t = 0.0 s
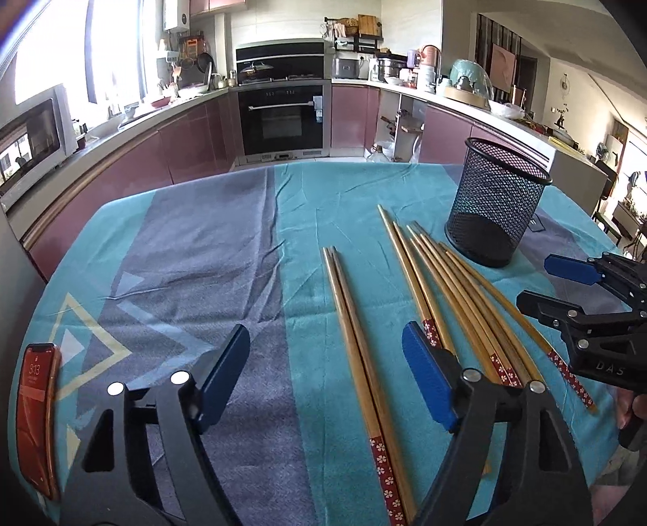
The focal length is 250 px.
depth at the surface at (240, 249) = 18.9 cm
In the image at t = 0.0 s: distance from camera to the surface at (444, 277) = 16.5 cm
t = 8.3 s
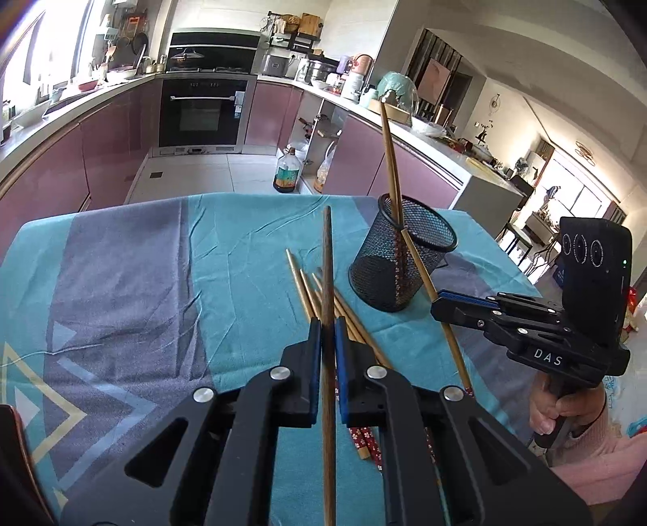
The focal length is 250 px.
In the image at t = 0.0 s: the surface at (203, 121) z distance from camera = 115.2 cm
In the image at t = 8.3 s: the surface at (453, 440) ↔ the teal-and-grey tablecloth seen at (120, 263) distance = 24.4 cm
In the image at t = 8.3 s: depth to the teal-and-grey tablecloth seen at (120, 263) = 16.1 cm
